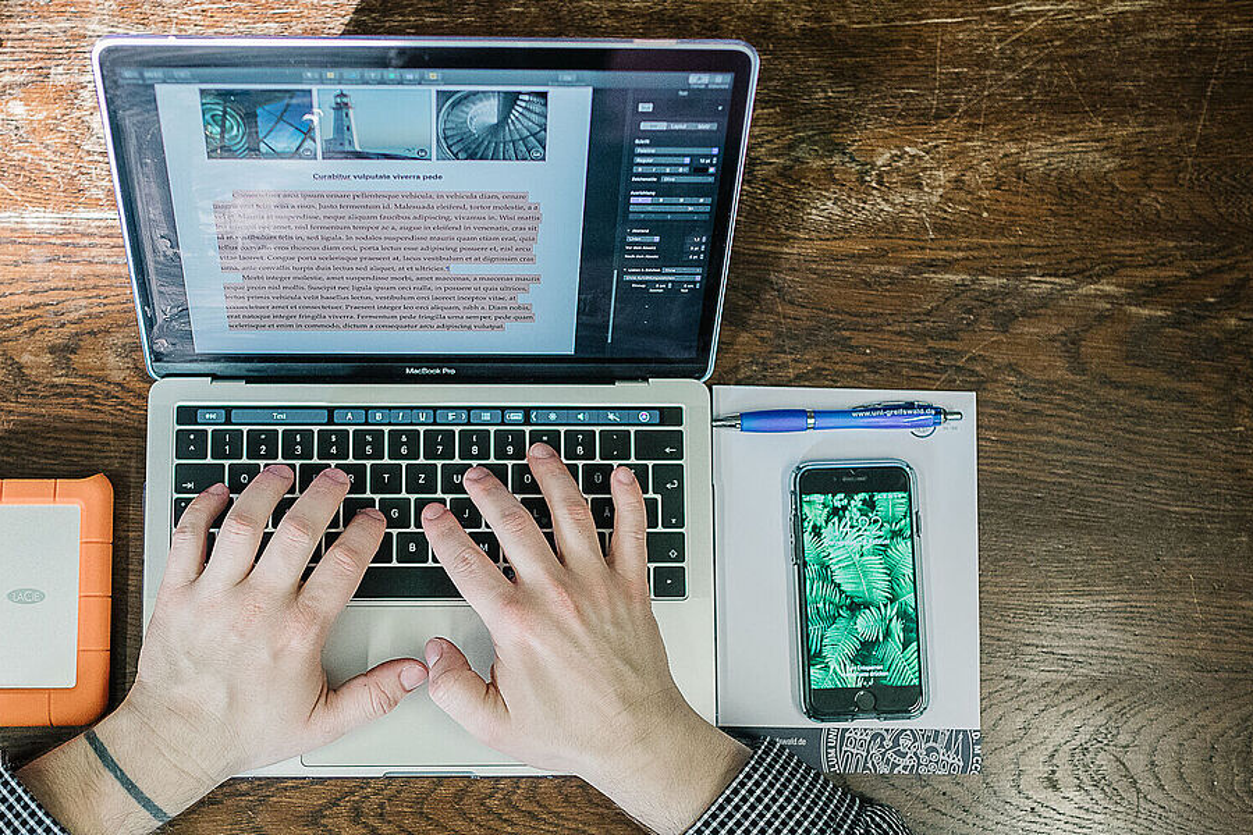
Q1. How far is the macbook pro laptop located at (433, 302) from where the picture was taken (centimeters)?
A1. About 74.0 cm from the camera.

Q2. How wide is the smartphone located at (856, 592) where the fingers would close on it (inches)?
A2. I'd put it at 2.7 in.

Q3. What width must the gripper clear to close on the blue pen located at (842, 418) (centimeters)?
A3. 1.0 cm wide.

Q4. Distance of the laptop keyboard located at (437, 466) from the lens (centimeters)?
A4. About 75.6 cm from the camera.

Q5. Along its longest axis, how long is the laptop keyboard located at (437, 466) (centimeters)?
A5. Best guess, 27.3 cm.

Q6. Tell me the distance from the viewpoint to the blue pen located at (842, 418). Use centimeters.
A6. 78.0 cm, roughly.

